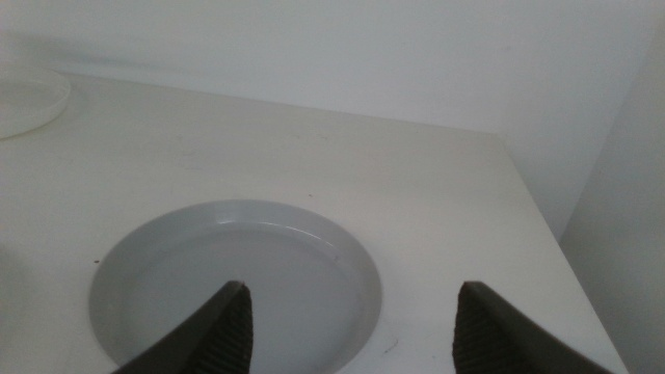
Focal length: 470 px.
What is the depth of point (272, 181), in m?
0.459
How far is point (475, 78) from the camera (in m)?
0.602
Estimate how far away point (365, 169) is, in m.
0.506
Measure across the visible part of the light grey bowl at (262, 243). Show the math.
Real size ≈ 18.8 cm
Edge pixels: (96, 276), (381, 295)
Size in the image = √((381 - 96)² + (295 - 276)²) = 286 px
